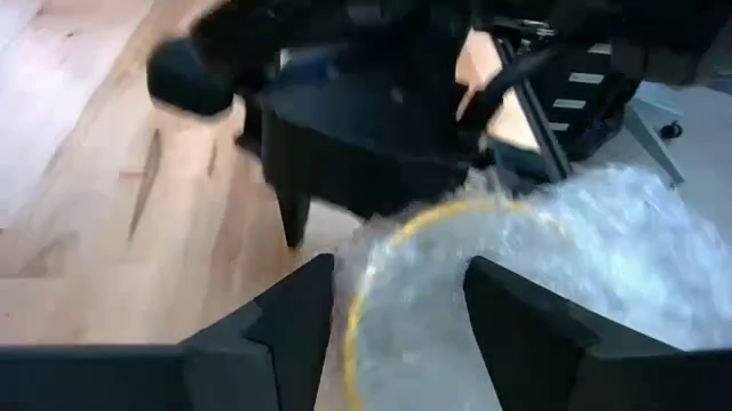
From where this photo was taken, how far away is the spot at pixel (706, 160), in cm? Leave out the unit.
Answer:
138.5
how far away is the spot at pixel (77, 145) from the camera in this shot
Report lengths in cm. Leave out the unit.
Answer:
25.6
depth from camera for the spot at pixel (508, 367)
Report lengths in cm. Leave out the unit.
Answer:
8.0
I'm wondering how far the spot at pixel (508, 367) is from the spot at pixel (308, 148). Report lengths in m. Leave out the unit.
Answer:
0.078
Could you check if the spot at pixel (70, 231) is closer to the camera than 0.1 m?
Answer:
no
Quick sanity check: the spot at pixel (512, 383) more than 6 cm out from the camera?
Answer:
yes
